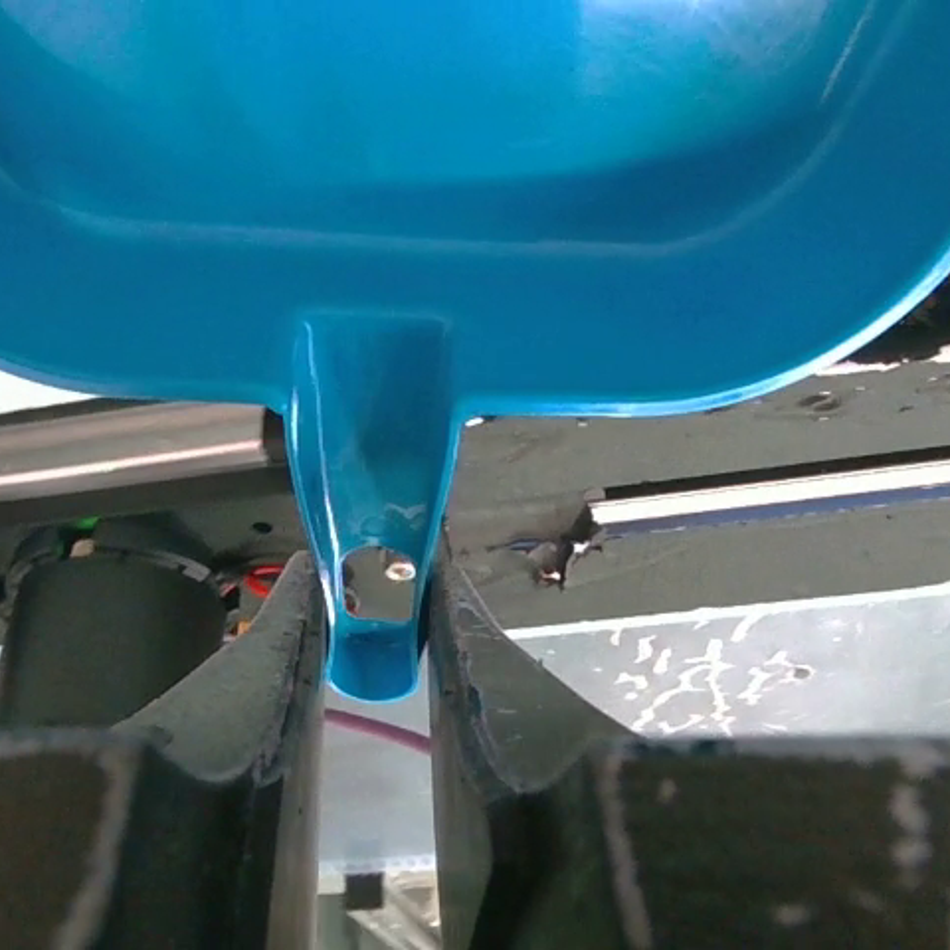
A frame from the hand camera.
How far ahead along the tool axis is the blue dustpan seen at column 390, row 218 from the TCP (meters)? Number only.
0.026
